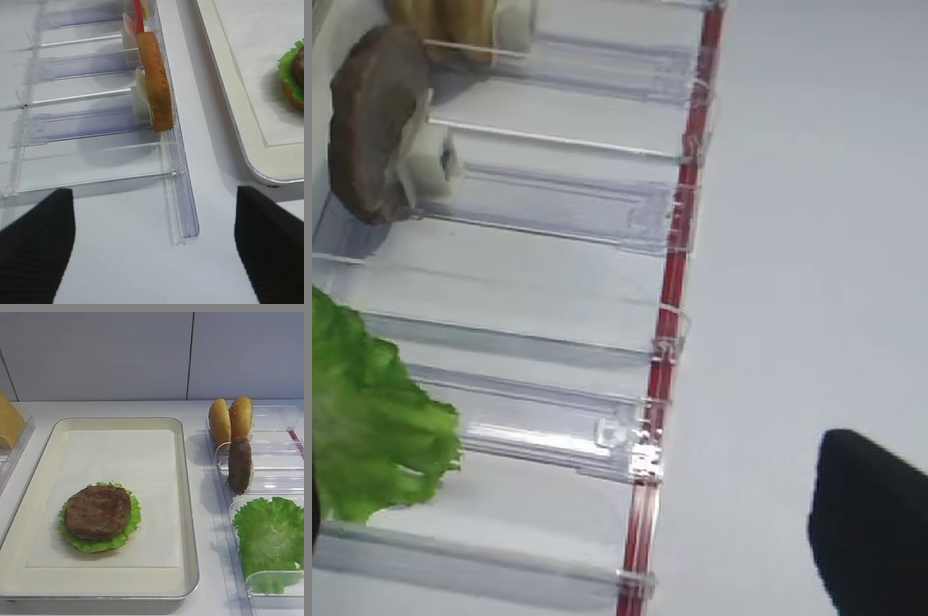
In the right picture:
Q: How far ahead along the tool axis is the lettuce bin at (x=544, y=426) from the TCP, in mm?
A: 174
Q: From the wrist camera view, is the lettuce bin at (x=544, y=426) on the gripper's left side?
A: yes
